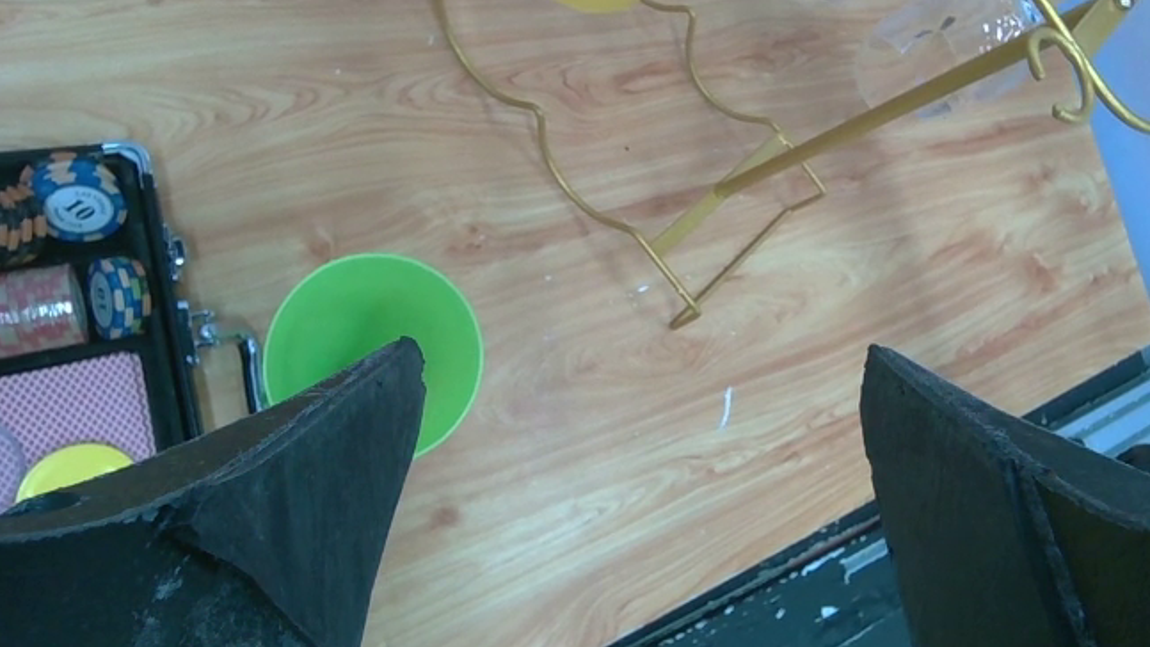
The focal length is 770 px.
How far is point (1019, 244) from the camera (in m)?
0.73
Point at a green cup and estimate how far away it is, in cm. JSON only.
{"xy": [372, 299], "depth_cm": 31.9}
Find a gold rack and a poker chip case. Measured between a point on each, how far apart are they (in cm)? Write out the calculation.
Gold rack: at (1078, 29), depth ≈ 26.9 cm
Poker chip case: at (41, 338), depth ≈ 35.3 cm
Offset across the image ≈ 44.9 cm
Depth offset = 35.3 - 26.9 = 8.4 cm
Total distance = √(offset across the image² + depth offset²) = √(44.9² + 8.4²) = 45.7 cm
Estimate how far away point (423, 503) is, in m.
0.45
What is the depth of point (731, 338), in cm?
57.0
